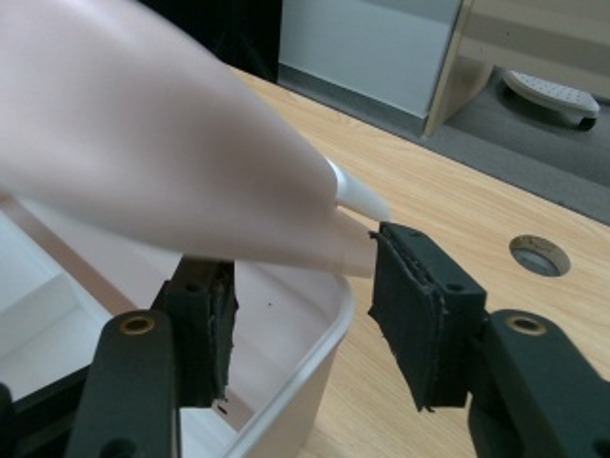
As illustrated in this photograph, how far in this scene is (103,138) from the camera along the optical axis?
2.62 inches

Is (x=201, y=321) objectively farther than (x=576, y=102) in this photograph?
No

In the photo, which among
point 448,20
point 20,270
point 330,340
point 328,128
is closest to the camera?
point 330,340

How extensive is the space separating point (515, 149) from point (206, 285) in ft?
5.686

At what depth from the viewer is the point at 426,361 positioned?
0.079m

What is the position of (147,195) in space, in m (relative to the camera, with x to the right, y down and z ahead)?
(-0.028, -0.006, 0.070)

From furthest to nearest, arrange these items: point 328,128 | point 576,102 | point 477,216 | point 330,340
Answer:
1. point 576,102
2. point 328,128
3. point 477,216
4. point 330,340

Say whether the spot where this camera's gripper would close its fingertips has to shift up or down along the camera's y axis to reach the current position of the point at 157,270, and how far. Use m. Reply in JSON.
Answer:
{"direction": "down", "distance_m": 0.027}

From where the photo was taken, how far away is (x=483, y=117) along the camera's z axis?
1.745 m

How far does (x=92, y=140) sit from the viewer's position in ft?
0.217

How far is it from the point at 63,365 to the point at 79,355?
0.035 ft

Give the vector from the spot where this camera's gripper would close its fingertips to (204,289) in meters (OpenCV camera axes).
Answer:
(-0.018, 0.005, -0.038)

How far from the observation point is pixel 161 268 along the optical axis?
0.326 meters

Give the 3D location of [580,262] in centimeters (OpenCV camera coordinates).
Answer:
(23.9, 2.9, 38.0)

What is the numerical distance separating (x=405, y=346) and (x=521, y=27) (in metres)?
1.460

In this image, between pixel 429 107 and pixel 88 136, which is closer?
pixel 88 136

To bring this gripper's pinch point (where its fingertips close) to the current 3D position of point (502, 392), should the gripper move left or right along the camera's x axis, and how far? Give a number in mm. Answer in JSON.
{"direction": "right", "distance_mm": 29}

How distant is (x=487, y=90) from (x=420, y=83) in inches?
21.69

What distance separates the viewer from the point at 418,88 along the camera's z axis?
61.47 inches

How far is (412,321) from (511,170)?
158.2 cm

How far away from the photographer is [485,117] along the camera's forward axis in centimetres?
174.6

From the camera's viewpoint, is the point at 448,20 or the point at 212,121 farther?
the point at 448,20

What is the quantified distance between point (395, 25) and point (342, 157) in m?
1.220

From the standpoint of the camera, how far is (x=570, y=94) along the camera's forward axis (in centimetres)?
170.9

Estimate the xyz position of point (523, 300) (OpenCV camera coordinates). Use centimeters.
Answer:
(17.3, 5.7, 34.5)

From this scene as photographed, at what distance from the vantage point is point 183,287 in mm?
76

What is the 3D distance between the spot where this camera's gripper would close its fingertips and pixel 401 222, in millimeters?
303
